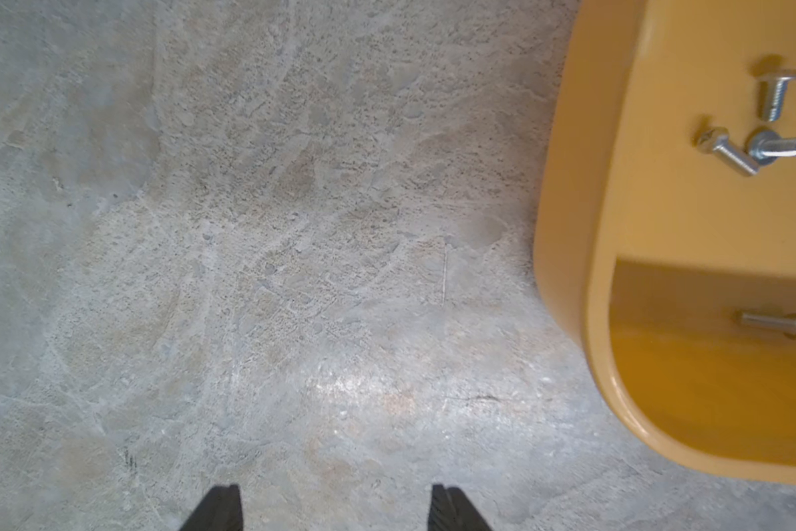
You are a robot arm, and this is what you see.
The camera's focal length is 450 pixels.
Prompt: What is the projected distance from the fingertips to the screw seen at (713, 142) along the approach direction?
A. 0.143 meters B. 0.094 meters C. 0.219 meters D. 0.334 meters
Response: B. 0.094 meters

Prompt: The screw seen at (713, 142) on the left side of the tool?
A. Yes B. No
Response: B. No

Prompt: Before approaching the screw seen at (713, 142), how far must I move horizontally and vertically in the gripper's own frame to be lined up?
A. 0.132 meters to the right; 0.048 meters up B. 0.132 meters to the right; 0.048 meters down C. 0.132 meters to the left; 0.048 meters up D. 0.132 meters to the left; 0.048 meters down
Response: A. 0.132 meters to the right; 0.048 meters up

